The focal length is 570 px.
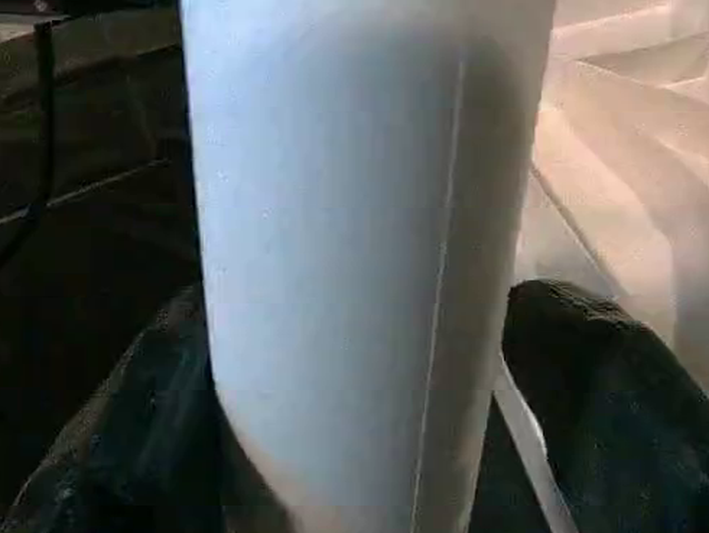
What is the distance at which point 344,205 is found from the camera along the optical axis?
56 millimetres

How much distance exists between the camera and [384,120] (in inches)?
2.11

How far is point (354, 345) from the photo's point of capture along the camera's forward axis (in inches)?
2.44

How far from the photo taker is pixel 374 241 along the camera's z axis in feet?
0.189

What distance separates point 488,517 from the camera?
214 mm

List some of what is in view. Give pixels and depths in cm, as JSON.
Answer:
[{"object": "leg", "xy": [357, 267], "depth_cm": 5.9}]

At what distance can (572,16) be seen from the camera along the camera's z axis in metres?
0.455

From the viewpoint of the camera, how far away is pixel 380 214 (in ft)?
0.186
